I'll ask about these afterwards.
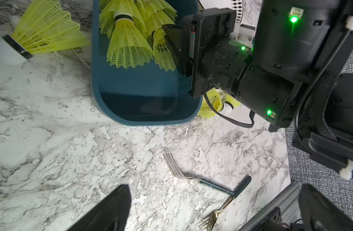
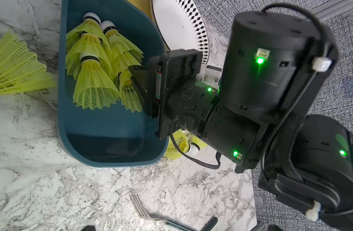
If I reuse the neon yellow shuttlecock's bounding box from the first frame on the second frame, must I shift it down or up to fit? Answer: down
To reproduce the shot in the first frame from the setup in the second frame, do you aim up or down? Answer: down
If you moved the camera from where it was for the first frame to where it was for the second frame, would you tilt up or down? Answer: up
